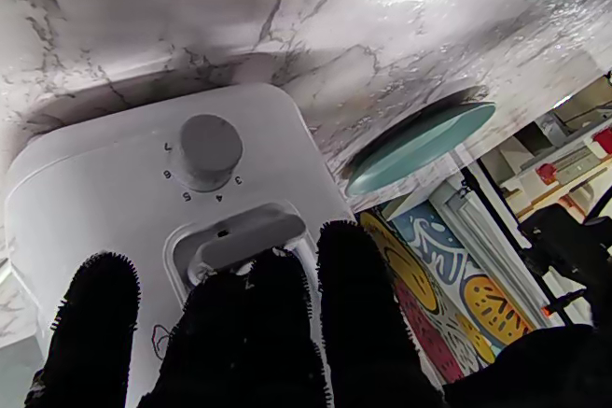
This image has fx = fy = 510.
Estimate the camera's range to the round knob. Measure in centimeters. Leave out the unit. 18.3
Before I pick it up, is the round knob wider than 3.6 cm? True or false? false
